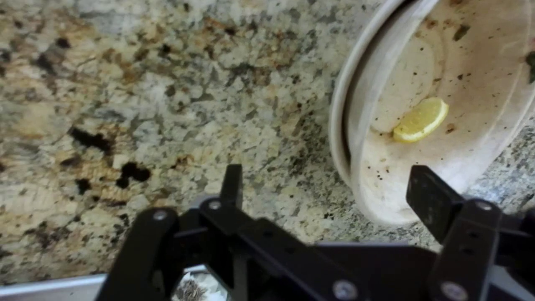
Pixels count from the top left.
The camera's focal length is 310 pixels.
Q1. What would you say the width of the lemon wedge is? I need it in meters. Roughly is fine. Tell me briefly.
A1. Looks like 0.03 meters.

